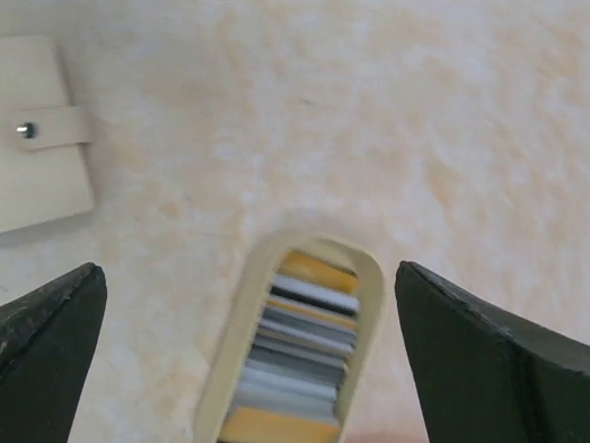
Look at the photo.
**Question:** The beige card holder located at x=8, y=131 sits on which side of the fingers, left or right? Return JSON.
**Answer:** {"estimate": "left"}

**Question:** I need the approach-axis distance from the fingertips to the beige card holder located at x=8, y=131. Use centimetres. Return JSON.
**Answer:** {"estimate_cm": 13}

